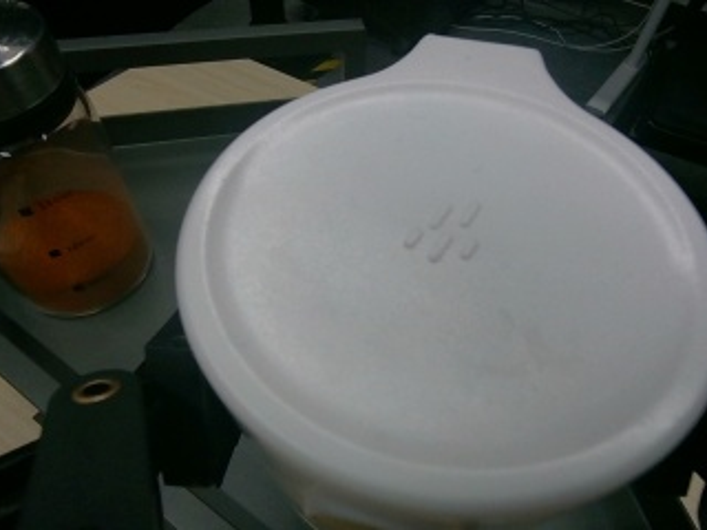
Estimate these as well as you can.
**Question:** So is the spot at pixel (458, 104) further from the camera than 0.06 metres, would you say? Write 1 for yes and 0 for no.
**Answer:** 1

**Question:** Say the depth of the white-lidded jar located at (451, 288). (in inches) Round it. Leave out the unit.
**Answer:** 3

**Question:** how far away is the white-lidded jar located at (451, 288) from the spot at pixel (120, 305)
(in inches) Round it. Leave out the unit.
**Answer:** 8

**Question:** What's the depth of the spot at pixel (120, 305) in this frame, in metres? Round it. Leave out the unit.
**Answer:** 0.23

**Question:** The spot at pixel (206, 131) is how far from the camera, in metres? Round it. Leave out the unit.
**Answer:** 0.30

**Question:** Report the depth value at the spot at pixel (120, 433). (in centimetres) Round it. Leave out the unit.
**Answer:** 6

